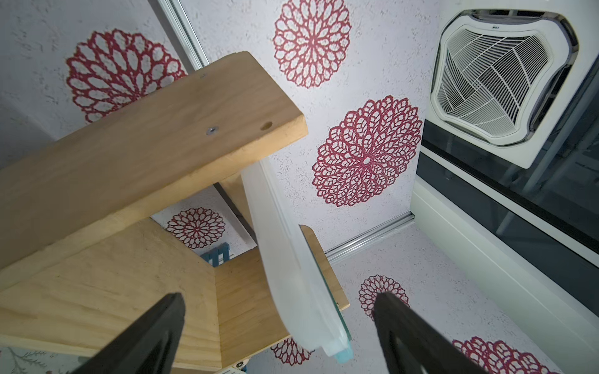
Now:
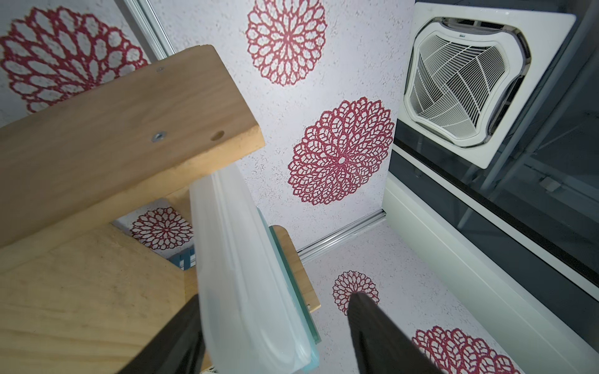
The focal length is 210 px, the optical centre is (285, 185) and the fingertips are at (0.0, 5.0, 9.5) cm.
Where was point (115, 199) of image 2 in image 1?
[182, 182]
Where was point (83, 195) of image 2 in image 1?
[154, 178]
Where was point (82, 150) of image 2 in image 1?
[146, 145]
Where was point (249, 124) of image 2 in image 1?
[294, 114]
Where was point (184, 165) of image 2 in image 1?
[239, 152]
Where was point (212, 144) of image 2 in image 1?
[262, 133]
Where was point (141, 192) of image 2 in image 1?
[203, 176]
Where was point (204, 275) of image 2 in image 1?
[263, 244]
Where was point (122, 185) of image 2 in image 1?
[188, 169]
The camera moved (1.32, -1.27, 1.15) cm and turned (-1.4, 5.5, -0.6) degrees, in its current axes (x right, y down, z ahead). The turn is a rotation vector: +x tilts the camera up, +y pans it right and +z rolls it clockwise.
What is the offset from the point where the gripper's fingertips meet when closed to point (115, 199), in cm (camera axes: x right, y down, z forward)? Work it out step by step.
Same point in image 1: (182, 182)
Lens distortion: small
Corrected for the turn = (182, 182) rotated by (1.4, -5.5, 0.6) degrees = (156, 175)
Parallax in x = 156 − 115 = 41 px
Pixels from centre = 156 − 285 = -129 px
Depth = (focal length × move right − pixels from centre × move ahead) / parallax = (210 × 1.32 − (-129) × 1.15) / 41 = (277.2 − (-148.35)) / 41 = 425.55 / 41 = 10.4 cm
Right of the camera = (x − centre x) × depth / focal length = (115 − 285) × 10.4 / 210 = -8.4 cm
Down from the camera = (y − centre y) × depth / focal length = (199 − 185) × 10.4 / 210 = 0.7 cm
From the fingertips = (right, down, depth) − fingertips = (-8.4, 0.7, 10.4) − (0.0, 5.0, 9.5) = (-8.4, -4.3, 0.9) cm
Would the fingertips close on that exact spot? no
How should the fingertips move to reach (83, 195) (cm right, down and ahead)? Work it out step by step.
Same point in image 1: (154, 178)
Lens distortion: small
Corrected for the turn = (154, 178) rotated by (1.4, -5.5, 0.6) degrees = (124, 171)
Parallax in x = 124 − 83 = 41 px
Pixels from centre = 124 − 285 = -161 px
Depth = (focal length × move right − pixels from centre × move ahead) / parallax = (210 × 1.32 − (-161) × 1.15) / 41 = (277.2 − (-185.15)) / 41 = 462.35 / 41 = 11.3 cm
Right of the camera = (x − centre x) × depth / focal length = (83 − 285) × 11.3 / 210 = -10.9 cm
Down from the camera = (y − centre y) × depth / focal length = (195 − 185) × 11.3 / 210 = 0.5 cm
From the fingertips = (right, down, depth) − fingertips = (-10.9, 0.5, 11.3) − (0.0, 5.0, 9.5) = (-10.9, -4.5, 1.8) cm
Would the fingertips close on that exact spot? no
